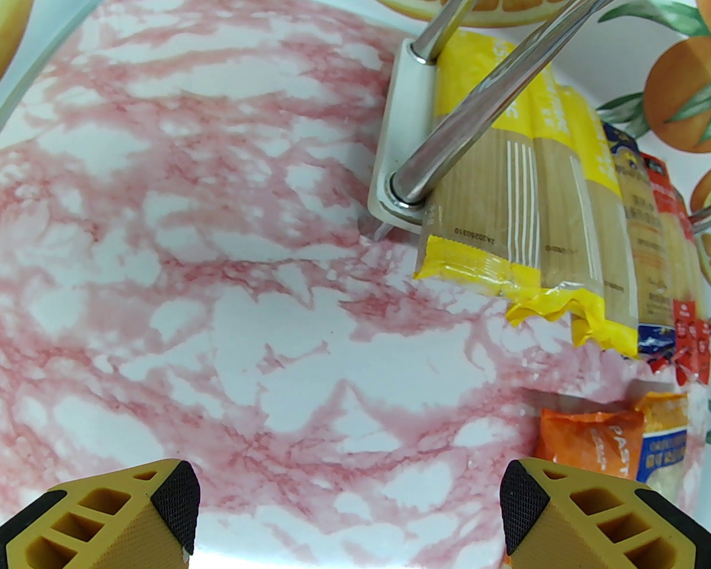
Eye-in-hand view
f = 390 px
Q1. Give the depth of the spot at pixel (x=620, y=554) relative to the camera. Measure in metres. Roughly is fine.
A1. 0.04 metres

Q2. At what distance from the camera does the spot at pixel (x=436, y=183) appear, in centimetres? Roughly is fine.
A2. 23 centimetres

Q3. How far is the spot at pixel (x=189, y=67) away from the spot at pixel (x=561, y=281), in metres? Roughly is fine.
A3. 0.36 metres

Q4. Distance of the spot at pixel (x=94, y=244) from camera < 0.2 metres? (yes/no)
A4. No

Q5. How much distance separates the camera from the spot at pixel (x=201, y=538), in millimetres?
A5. 207 millimetres

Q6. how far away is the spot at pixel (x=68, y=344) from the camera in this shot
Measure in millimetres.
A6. 211 millimetres

